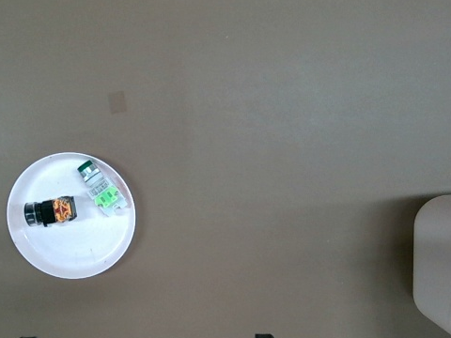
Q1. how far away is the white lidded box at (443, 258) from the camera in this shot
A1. 47.7 cm.

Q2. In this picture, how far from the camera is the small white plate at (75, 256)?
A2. 54.9 cm.

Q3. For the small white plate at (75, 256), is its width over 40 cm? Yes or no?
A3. No.

